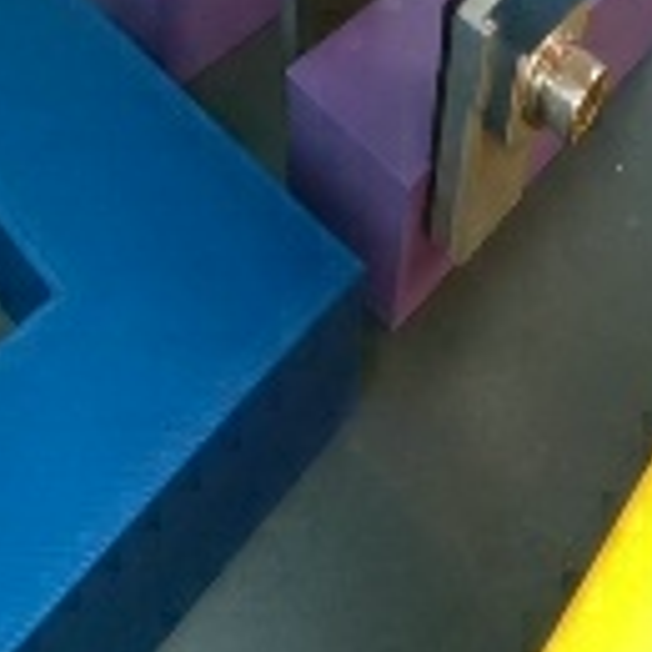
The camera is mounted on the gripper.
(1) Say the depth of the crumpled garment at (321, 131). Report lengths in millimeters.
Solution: I don't see the crumpled garment anywhere in the frame.
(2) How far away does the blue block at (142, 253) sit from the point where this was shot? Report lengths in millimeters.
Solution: 119 millimetres.
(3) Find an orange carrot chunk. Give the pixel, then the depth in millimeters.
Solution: I'd need a view that shows the orange carrot chunk, and this one doesn't.
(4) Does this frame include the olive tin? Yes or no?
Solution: No.
